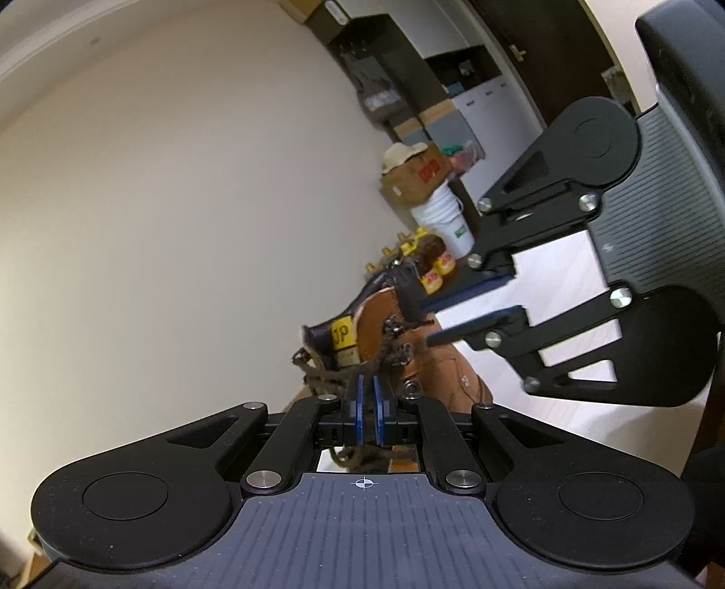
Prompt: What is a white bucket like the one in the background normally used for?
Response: Holding and carrying liquids or materials

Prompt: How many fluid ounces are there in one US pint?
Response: 16 US fluid ounces

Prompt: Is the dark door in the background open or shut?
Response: Shut

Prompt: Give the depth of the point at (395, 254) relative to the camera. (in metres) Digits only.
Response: 2.07

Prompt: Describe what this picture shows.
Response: Two black and grey grippers are near a brown item with dark laces beside a plain pale wall, with yellow-capped bottles, a white bucket, a cardboard box and a dark door behind.

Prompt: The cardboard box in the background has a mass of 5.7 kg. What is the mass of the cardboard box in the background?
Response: The cardboard box has a mass of 5.7 kg.

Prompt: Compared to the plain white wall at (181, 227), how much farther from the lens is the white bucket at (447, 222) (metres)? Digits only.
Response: 0.58

